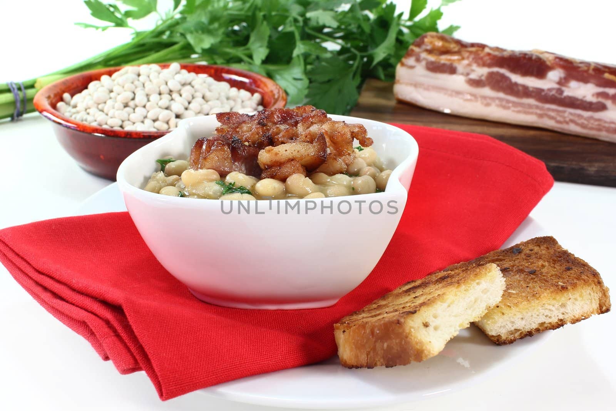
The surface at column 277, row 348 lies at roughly 14.9 in from the camera.
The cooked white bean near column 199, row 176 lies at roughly 16.6 in from the camera.
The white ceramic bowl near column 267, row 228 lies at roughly 15.2 in from the camera.
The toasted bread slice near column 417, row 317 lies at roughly 14.7 in from the camera.
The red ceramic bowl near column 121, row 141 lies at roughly 22.6 in from the camera.
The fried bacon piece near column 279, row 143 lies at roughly 17.2 in from the camera.
